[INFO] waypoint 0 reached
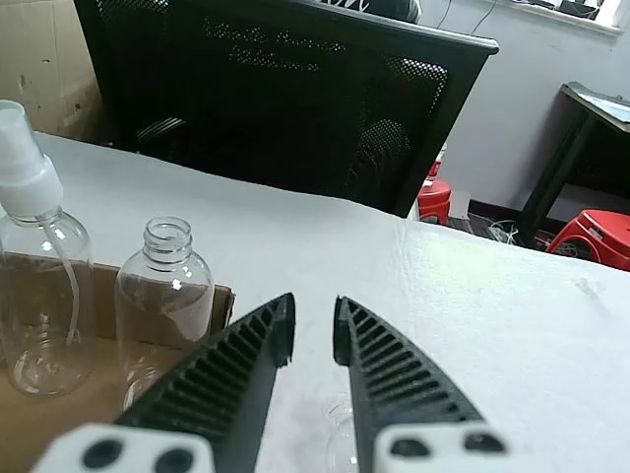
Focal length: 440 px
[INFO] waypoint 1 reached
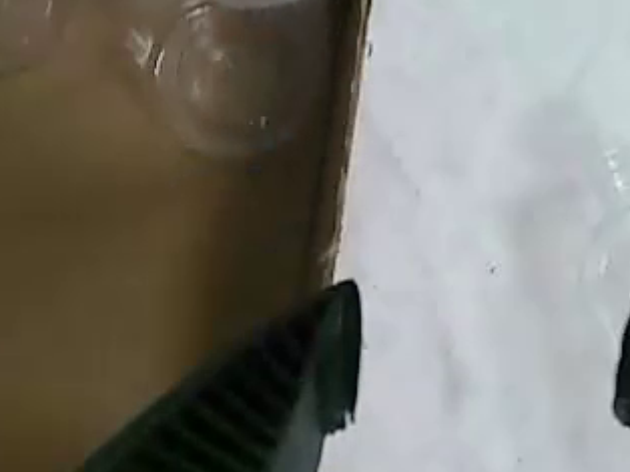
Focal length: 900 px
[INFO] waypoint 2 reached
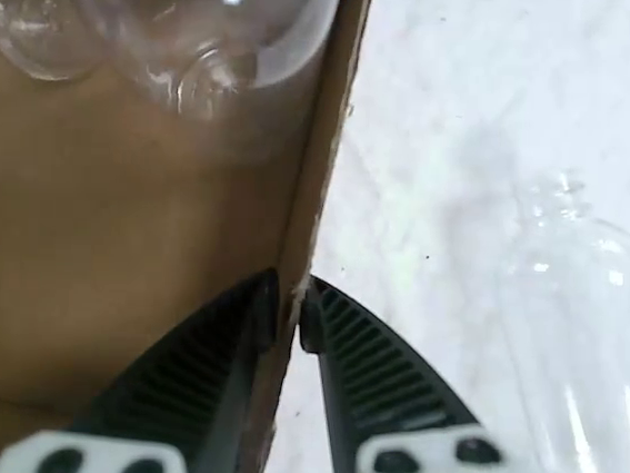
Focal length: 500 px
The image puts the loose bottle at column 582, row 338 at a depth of 17.7 cm.
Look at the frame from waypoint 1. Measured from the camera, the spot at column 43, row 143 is 26.5 cm away.
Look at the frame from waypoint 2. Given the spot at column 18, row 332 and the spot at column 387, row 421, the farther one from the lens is the spot at column 18, row 332.
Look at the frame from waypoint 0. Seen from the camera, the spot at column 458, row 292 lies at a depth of 40.1 cm.
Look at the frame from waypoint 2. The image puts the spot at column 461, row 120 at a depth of 18.0 cm.
